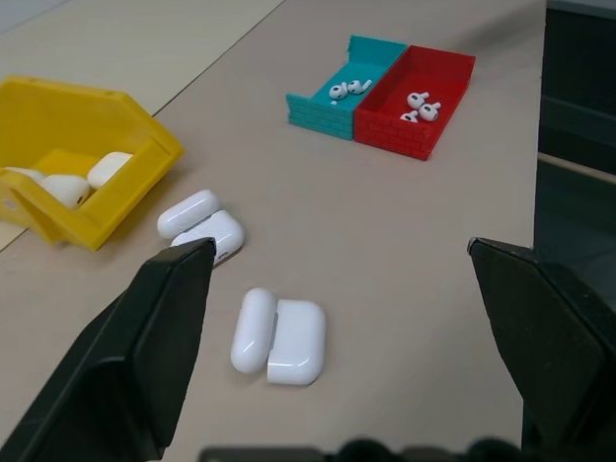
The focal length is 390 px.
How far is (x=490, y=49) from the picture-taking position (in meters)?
0.465

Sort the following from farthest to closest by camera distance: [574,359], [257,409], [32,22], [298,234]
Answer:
[32,22]
[298,234]
[257,409]
[574,359]

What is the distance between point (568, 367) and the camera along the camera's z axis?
0.066 meters

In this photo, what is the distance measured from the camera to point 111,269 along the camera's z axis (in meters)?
0.283

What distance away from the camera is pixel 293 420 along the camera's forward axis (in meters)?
0.208

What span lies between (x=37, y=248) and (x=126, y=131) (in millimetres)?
117

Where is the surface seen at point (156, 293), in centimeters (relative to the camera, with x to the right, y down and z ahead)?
(-2.7, 1.1, 6.8)

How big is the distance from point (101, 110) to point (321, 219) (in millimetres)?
203

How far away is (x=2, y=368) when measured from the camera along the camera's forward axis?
23.7cm

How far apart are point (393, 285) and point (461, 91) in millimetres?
251

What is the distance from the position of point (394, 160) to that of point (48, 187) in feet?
0.952

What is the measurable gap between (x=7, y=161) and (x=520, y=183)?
45.0 cm

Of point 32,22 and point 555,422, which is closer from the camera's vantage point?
point 555,422

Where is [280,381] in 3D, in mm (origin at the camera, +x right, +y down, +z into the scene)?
(-15, 82, 210)

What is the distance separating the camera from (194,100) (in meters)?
0.437

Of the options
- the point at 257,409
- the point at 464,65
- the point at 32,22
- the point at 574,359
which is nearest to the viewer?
the point at 574,359

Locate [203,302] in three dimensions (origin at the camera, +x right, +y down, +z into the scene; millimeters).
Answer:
(-25, 17, 93)

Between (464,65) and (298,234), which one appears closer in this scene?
(298,234)

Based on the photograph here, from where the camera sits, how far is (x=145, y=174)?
30.9 cm

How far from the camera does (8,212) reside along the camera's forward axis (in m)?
0.295

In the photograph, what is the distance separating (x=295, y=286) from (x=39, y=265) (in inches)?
7.77

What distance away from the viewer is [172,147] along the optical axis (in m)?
0.323

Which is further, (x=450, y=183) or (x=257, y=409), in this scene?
(x=450, y=183)
